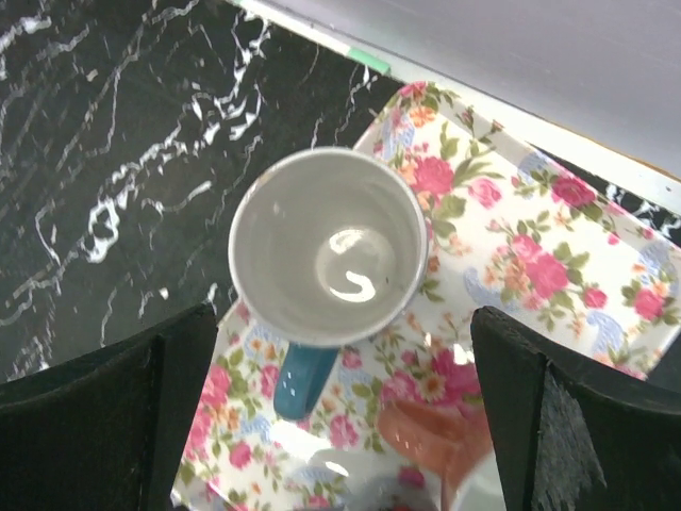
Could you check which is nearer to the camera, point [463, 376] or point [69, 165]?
Closer: point [463, 376]
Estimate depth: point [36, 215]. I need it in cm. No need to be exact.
Approximately 33 cm.
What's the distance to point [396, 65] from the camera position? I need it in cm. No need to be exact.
It's about 30 cm away.
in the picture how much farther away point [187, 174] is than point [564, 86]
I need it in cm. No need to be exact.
Roughly 6 cm farther from the camera.
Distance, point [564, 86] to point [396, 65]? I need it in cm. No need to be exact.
Approximately 10 cm.
